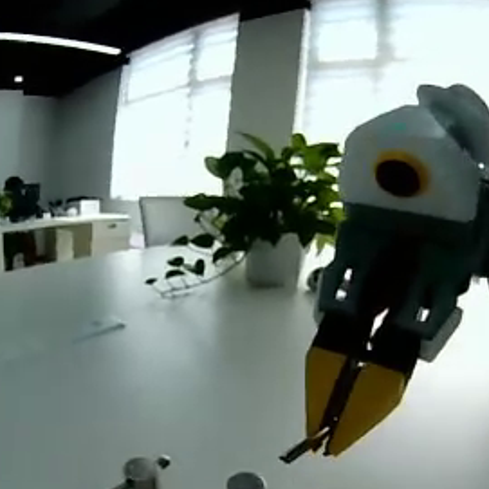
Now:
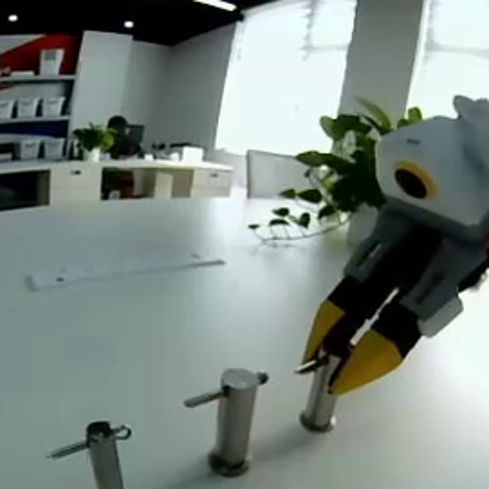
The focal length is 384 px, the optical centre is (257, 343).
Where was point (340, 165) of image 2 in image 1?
[228, 204]
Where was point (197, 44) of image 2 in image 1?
[85, 93]
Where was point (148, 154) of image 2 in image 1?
[46, 212]
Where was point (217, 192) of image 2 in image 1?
[117, 244]
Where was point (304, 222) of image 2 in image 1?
[199, 270]
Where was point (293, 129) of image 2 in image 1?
[181, 172]
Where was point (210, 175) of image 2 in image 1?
[108, 227]
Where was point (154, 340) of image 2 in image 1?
[65, 424]
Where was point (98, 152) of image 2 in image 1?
out of view
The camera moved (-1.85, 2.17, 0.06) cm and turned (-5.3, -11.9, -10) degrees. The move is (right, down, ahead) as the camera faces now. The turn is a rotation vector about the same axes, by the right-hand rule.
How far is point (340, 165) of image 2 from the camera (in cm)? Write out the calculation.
Same point in image 1: (228, 204)
Lens distortion: too large to triangulate
Estimated depth ≈ 75.1 cm
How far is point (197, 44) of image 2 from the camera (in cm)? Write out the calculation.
Same point in image 1: (85, 93)
Lens distortion: too large to triangulate
Estimated depth ≈ 402.4 cm
